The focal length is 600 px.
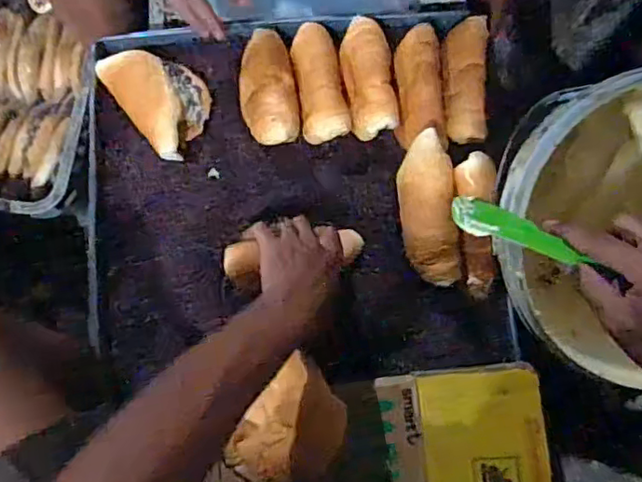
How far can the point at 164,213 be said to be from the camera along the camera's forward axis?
653 millimetres

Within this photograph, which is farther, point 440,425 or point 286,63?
point 286,63

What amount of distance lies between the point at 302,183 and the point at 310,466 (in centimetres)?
29.7

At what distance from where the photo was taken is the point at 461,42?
0.65 metres

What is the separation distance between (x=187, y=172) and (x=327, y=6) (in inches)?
12.09

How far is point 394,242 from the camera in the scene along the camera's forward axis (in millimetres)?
642

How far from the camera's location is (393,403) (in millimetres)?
613

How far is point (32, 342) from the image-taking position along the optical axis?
52.5 centimetres

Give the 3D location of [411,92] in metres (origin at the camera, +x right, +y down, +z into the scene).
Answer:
(0.100, -0.162, 0.643)

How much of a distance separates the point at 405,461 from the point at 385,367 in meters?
0.10

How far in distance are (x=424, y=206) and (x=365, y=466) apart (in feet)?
0.88

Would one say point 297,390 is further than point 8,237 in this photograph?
No

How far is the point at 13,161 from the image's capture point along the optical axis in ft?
2.99

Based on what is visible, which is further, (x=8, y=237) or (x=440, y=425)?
(x=8, y=237)

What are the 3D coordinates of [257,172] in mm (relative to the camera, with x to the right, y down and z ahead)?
(-70, -77, 676)

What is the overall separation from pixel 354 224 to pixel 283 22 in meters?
0.26

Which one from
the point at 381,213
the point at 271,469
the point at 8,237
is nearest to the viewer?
the point at 271,469

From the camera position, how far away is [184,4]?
0.61 m

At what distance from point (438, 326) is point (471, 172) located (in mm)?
169

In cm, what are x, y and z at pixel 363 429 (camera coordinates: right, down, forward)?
(4.5, 19.2, 60.8)

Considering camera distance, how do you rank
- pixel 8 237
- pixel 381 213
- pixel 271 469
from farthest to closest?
pixel 8 237
pixel 381 213
pixel 271 469

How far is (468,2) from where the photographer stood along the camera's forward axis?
0.77 metres

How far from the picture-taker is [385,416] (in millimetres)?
611
